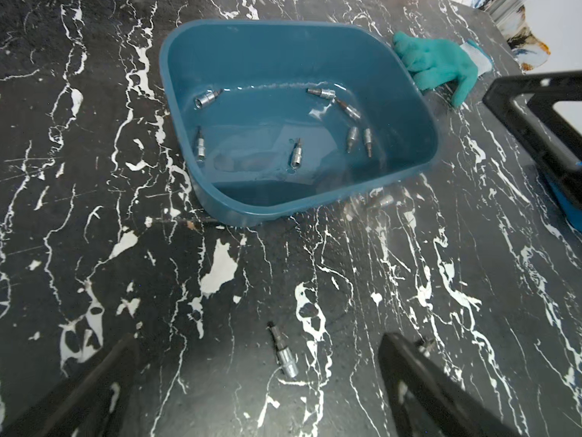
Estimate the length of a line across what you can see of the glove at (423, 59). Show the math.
Physical size ≈ 13.8 cm
Edges: (393, 44), (474, 84)
Apparent size = √((474 - 393)² + (84 - 44)²) = 90 px
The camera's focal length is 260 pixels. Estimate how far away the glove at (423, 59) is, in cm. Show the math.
Depth = focal length × physical size / apparent size = 260 × 13.8 / 90 = 39.9 cm
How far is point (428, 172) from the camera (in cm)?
32.3
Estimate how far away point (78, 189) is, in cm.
19.9
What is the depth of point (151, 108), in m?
0.24
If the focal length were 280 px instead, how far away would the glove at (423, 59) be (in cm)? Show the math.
Depth = focal length × physical size / apparent size = 280 × 13.8 / 90 = 42.9 cm
